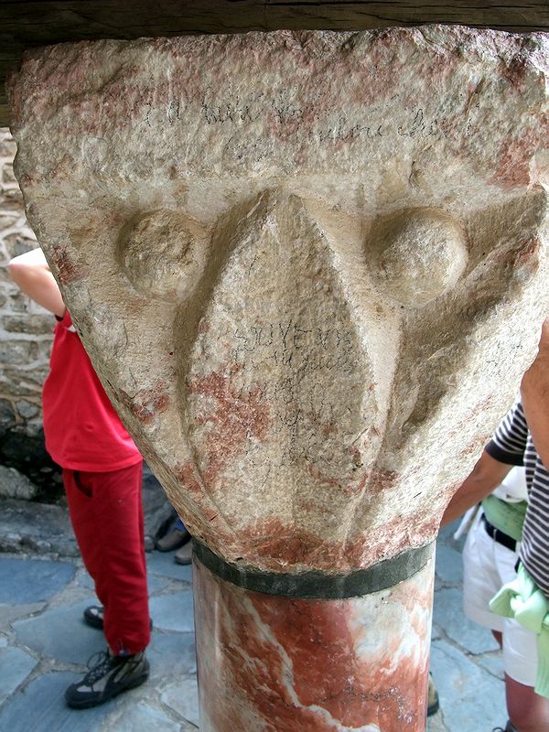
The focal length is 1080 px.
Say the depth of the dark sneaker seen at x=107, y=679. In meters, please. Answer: 3.247 meters
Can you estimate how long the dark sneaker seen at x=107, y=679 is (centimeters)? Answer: 27.0 centimeters
